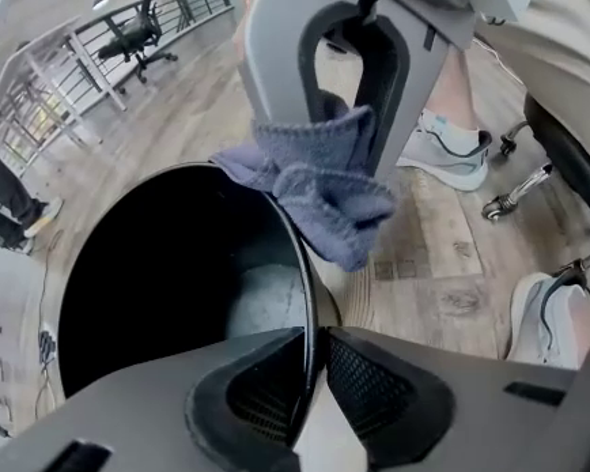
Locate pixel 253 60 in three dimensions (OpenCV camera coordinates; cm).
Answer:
(-1.7, -6.5, 6.2)

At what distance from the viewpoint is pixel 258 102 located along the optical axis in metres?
0.073

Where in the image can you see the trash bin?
(265, 302)

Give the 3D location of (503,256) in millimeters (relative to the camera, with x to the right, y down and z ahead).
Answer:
(378, 42, 268)

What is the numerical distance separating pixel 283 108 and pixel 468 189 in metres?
0.440

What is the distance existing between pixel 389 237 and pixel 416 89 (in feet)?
0.966

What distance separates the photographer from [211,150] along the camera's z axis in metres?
0.584

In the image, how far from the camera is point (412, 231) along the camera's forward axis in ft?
1.095

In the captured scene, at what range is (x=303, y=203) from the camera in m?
0.082

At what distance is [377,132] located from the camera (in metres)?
0.088

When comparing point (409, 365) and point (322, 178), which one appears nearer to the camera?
point (409, 365)

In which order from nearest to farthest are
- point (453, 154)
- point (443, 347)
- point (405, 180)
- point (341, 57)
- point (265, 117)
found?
point (265, 117) → point (443, 347) → point (453, 154) → point (405, 180) → point (341, 57)

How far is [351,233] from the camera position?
8.0 centimetres

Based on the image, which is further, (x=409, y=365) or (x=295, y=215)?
(x=295, y=215)

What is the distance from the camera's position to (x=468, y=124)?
0.263 meters

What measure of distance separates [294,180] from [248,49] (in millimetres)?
54

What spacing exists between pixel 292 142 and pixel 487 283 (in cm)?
39.4

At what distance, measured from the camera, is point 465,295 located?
26.6 cm
